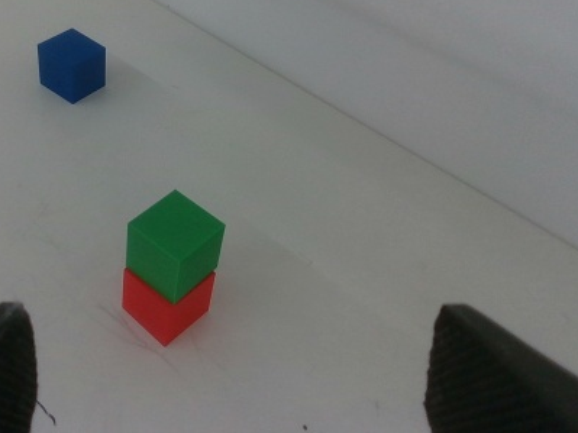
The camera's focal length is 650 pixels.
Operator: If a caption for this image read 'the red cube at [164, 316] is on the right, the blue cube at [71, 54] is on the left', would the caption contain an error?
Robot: no
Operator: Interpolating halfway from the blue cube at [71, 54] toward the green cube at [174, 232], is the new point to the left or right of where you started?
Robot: right
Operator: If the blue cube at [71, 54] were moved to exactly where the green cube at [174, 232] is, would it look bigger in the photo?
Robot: yes
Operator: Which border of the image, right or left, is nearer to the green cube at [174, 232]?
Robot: left
